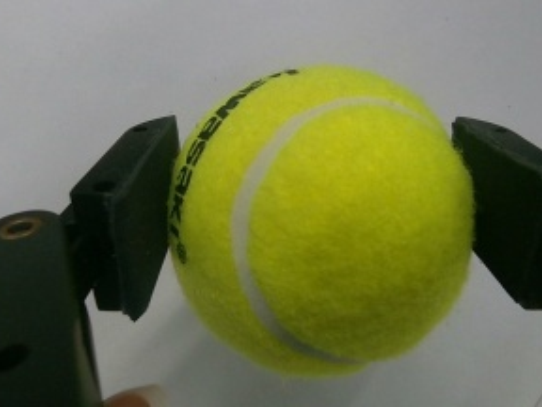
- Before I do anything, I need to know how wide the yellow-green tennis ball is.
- Something like 0.053 m.
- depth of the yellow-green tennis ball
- Depth: 0.058 m.
